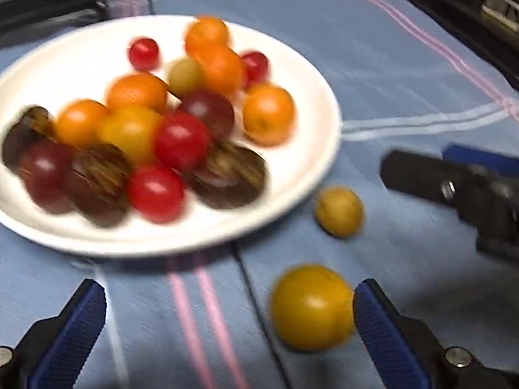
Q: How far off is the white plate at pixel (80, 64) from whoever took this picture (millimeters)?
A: About 280 mm from the camera.
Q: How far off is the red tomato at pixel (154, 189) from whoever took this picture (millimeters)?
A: About 173 mm from the camera.
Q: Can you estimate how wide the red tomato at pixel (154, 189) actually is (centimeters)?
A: About 3.1 cm, judging by the image.
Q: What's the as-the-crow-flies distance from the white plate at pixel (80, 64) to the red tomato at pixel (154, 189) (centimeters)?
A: Somewhere around 17.9 cm.
